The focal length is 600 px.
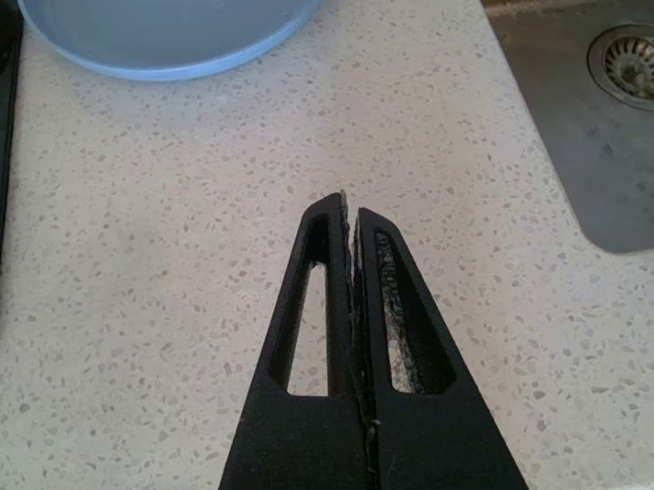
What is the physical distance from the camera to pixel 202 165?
327mm

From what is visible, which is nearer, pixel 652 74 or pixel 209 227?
pixel 209 227

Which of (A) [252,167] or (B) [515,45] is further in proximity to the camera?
(B) [515,45]

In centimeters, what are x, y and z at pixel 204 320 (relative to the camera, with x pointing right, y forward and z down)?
(-6.0, 28.7, 3.7)

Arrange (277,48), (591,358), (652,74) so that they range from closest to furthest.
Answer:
(591,358) → (277,48) → (652,74)

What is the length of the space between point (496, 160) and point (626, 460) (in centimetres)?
15.5

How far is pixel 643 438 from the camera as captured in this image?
26.0 cm

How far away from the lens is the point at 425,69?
1.169 feet

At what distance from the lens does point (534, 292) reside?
0.291m

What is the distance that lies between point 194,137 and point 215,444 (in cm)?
16.9

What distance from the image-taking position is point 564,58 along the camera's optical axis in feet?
2.096

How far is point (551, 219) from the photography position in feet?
1.011

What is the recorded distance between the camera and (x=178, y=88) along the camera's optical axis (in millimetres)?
352

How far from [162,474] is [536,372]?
0.171 metres

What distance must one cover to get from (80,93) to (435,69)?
0.213 m

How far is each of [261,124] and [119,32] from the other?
11.9 cm

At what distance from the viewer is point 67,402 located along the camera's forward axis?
0.269m

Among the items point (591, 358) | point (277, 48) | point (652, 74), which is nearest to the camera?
point (591, 358)

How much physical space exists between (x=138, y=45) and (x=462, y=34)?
0.653ft

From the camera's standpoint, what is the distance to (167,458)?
25.8cm

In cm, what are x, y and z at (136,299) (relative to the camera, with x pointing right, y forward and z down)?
(-9.5, 29.2, 2.7)

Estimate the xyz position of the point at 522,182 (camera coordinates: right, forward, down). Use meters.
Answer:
(0.101, 0.319, -0.033)

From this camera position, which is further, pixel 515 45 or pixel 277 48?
pixel 515 45
